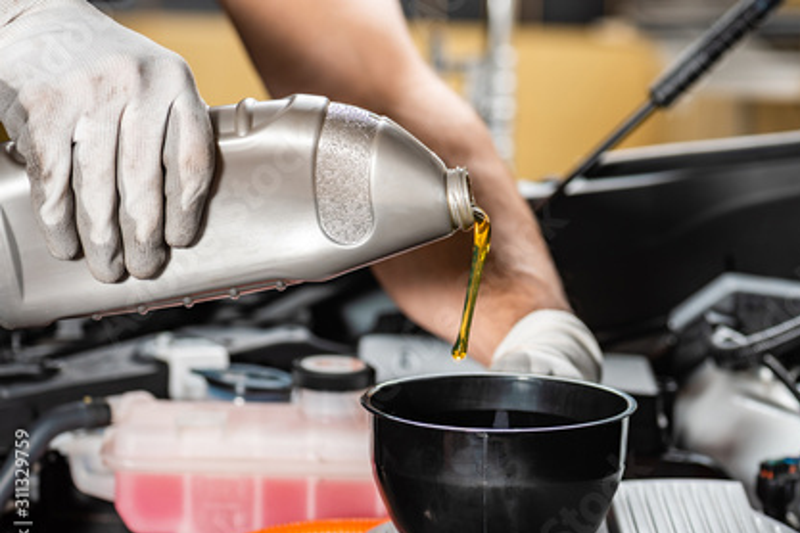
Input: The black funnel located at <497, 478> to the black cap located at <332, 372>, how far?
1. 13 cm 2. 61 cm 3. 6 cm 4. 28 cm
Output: 4
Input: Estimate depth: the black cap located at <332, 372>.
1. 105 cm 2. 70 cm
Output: 1
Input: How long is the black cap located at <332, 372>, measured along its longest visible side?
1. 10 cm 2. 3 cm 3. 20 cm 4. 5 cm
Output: 4
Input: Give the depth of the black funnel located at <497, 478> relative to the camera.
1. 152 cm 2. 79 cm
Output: 2
